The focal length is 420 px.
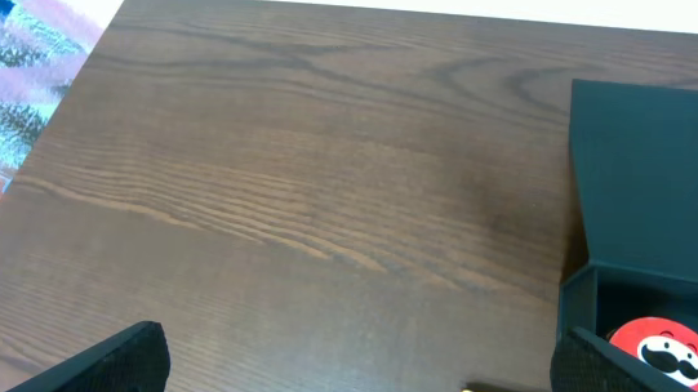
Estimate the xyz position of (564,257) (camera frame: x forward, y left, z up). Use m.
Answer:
(0.399, -0.208, -0.059)

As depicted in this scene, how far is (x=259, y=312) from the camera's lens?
429mm

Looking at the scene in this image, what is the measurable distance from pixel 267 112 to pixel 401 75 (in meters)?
0.174

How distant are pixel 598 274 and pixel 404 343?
0.583ft

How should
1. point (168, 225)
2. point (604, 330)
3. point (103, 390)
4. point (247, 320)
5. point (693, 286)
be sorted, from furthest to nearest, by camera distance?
1. point (168, 225)
2. point (247, 320)
3. point (604, 330)
4. point (693, 286)
5. point (103, 390)

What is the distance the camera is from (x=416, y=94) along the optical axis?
0.504m

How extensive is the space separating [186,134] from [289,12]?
0.749 feet

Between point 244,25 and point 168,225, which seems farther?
point 244,25

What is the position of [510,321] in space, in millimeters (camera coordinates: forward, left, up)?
(384, -150, -117)

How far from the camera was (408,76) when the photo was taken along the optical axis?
51.7 cm

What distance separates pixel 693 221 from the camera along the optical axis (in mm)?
342

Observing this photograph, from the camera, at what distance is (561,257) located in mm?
400

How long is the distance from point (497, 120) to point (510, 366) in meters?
0.260

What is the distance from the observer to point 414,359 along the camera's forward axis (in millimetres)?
386

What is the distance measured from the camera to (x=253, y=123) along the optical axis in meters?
0.529

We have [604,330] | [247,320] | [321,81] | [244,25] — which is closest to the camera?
[604,330]

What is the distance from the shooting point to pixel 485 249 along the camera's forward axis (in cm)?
41.5

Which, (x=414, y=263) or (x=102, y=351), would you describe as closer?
(x=102, y=351)

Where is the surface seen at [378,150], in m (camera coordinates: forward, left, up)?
(0.482, -0.034, 0.052)

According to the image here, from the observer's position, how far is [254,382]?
40.3 centimetres

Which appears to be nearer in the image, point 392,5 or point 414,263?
point 414,263

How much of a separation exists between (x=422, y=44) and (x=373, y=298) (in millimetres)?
325

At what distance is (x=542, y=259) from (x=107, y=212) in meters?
0.495
